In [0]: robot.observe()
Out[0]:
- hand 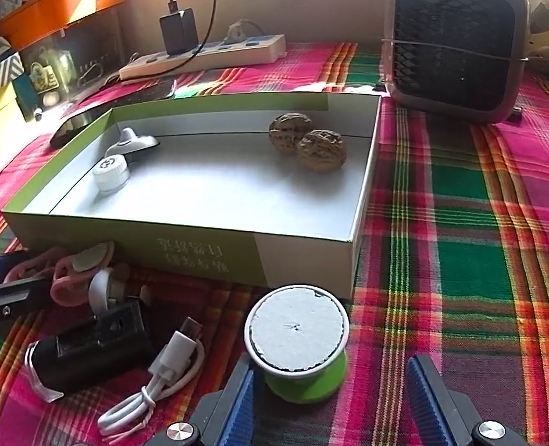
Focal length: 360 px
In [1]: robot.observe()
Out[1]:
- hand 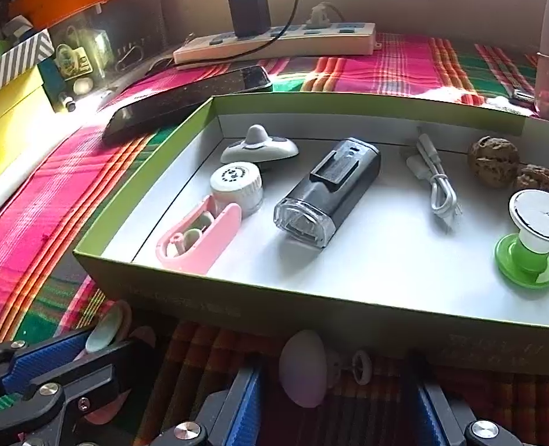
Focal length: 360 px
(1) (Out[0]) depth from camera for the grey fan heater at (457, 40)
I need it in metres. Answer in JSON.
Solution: {"estimate_m": 0.221}
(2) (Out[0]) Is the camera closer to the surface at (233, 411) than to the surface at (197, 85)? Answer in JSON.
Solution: {"estimate": true}
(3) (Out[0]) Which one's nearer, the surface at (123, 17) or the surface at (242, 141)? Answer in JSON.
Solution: {"estimate": "surface at (242, 141)"}
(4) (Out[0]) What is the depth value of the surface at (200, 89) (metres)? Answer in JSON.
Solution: {"estimate_m": 0.387}
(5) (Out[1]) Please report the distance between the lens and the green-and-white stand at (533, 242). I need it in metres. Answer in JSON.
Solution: {"estimate_m": 0.116}
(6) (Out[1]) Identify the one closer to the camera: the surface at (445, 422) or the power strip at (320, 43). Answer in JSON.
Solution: {"estimate": "surface at (445, 422)"}
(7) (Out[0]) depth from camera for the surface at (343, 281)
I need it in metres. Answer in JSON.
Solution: {"estimate_m": 0.140}
